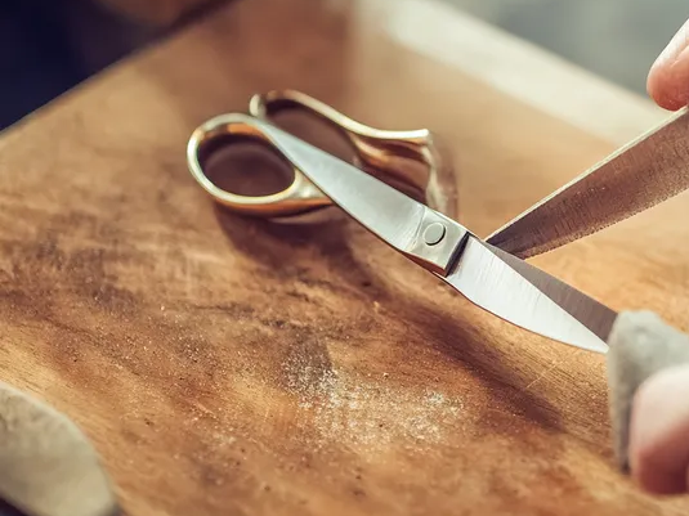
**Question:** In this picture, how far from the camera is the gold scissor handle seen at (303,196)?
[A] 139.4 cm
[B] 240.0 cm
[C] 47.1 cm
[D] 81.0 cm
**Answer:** C

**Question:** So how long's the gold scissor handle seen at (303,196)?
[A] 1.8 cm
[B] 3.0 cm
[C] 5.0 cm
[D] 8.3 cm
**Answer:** D

